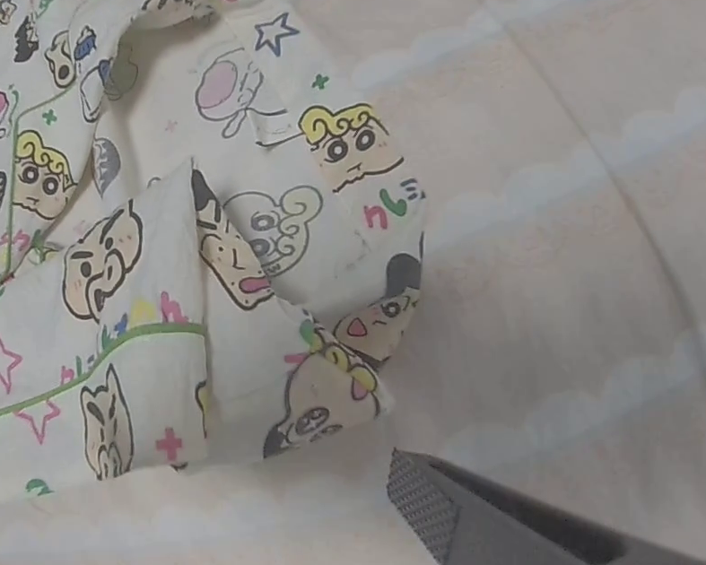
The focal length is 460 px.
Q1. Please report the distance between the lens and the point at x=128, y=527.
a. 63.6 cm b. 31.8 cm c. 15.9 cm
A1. c

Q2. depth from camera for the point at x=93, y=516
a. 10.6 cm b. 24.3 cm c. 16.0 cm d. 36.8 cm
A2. c

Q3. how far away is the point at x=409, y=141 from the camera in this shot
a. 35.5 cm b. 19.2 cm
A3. b

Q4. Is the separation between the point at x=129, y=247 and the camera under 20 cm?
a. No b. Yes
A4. b

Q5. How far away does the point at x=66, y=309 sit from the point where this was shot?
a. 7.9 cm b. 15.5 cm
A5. b

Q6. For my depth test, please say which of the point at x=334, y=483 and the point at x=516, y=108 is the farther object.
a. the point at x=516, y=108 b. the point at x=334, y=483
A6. a

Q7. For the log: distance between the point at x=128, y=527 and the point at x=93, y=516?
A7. 1.7 cm

